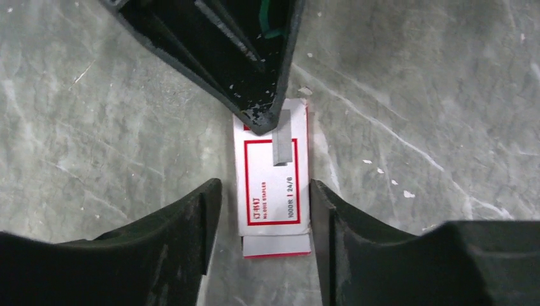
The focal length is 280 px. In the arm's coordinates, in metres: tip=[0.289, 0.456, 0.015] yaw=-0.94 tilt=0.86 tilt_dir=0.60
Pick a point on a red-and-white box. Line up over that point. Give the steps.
Red-and-white box: pixel (272, 186)
Going straight down, the gripper lands at: (264, 186)
Gap right in the image ≈ 0.004 m
Gap up in the image ≈ 0.001 m
Image right, in the arm's axes = (cos(yaw), sin(yaw)) = (cos(-0.94), sin(-0.94)) = (0.590, -0.808)
Image up, in the arm's axes = (-sin(yaw), cos(yaw)) = (0.808, 0.590)
Move = gap right × image right + gap up × image up = 0.004 × (0.590, -0.808) + 0.001 × (0.808, 0.590) = (0.003, -0.003) m
Goal = tip + move = (0.289, 0.456) + (0.003, -0.003) = (0.292, 0.453) m
Distance to move = √(0.003² + (-0.003)²) = 0.004 m
Already lined up (within 0.02 m)? 0.004 < 0.02, so yes
